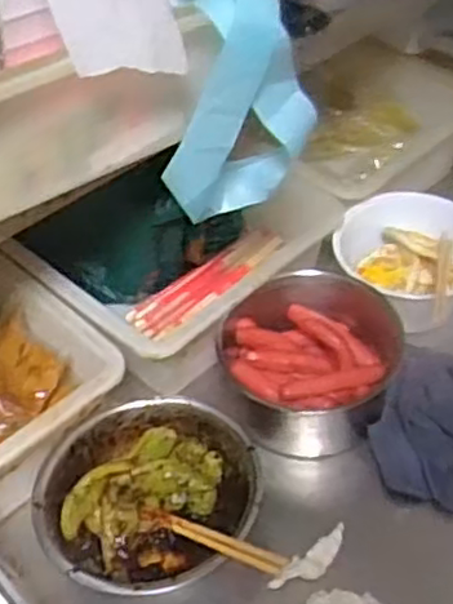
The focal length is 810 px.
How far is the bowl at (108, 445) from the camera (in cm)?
69.9
